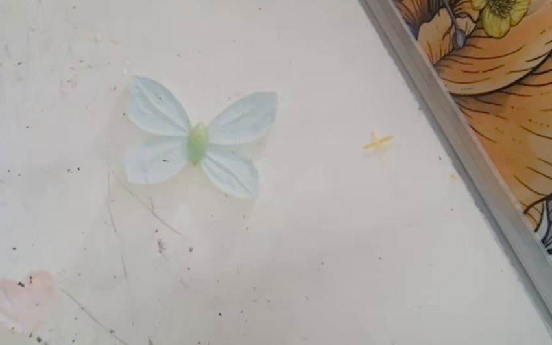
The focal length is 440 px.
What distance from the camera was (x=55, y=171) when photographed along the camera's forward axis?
10.16 inches

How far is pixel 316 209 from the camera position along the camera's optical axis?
28.0 centimetres

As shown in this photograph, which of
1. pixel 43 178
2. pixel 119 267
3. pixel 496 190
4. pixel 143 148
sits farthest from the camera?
pixel 496 190

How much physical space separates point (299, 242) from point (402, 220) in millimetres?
71

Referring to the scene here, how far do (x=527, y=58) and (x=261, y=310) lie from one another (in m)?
0.267

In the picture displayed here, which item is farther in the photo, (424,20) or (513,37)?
(424,20)

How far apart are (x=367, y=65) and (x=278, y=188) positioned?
13.2cm

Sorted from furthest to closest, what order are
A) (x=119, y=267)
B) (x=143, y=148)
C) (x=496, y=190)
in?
(x=496, y=190)
(x=143, y=148)
(x=119, y=267)

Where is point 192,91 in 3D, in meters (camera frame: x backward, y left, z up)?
(-0.314, 0.061, 0.052)

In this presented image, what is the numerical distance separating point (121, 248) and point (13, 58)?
16.0 cm

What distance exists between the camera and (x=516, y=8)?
36.3 centimetres

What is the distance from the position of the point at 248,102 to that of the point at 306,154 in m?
0.055

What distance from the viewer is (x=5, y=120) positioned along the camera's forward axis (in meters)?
0.271

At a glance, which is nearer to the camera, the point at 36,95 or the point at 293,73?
the point at 36,95

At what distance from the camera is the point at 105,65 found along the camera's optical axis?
0.311 m

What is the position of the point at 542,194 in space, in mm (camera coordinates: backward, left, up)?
(-358, -199, -19)

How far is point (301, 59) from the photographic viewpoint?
35.0 centimetres

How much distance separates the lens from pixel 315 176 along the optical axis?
0.963 feet

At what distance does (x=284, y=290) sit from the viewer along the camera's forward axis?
0.246 m

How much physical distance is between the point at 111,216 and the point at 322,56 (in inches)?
7.82

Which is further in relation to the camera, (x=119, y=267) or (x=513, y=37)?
(x=513, y=37)

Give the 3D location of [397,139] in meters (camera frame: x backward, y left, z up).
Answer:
(-0.324, -0.083, 0.019)

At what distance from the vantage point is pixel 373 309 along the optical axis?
9.91 inches
